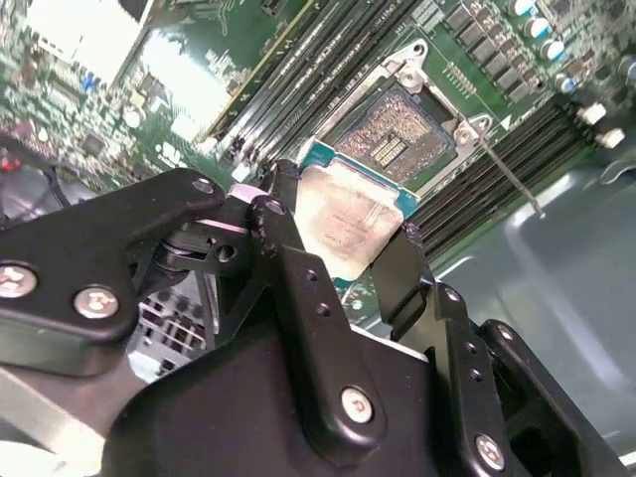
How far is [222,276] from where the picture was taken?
10.7 cm

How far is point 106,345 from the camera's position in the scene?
0.057 meters

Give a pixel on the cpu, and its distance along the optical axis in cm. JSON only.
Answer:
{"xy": [348, 224], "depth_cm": 14.8}

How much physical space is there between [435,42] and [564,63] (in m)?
0.069

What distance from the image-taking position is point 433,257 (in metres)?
0.271

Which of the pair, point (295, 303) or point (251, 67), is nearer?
point (295, 303)

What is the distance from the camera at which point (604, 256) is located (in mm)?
193

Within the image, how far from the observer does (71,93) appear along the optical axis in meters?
0.214

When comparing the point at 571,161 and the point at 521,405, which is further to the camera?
the point at 571,161

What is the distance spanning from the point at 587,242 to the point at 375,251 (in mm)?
130

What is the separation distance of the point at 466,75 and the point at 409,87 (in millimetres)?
31

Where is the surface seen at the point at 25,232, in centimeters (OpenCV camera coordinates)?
(-4.8, -0.1, 6.4)

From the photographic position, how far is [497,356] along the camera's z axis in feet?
0.347

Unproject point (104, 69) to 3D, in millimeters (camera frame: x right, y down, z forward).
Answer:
(-108, -86, 200)

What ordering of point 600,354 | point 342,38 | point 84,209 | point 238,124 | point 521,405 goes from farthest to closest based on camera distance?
point 238,124 → point 342,38 → point 600,354 → point 521,405 → point 84,209

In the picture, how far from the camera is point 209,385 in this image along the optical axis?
61mm

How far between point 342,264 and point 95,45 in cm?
16.4

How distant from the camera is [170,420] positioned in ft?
0.174
